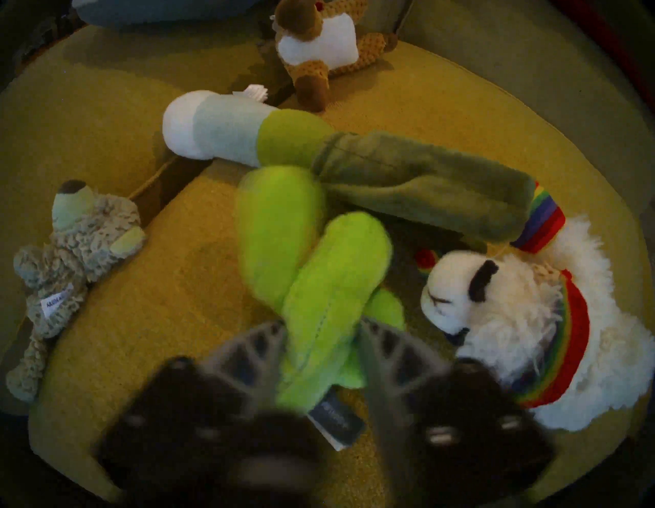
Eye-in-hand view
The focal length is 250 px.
[request] Identify whichever of the spot at pixel (86, 292) and the green cactus seen at (319, 269) lies farther from the camera.
[reply] spot at pixel (86, 292)
[request] depth from camera for the spot at pixel (380, 146)
Use mm. Just the number.
[reply] 123
[request] Give me the range from the camera to the spot at pixel (246, 203). Use mm. Just the number.
[reply] 107
[request] Is the separation between the spot at pixel (474, 371) and the camera under 170 millimetres? Reply YES or NO.
[reply] YES.
[request] Please give distance of the green cactus seen at (319, 269) from the spot at pixel (473, 50). Use mm. Just the number.
[reply] 466
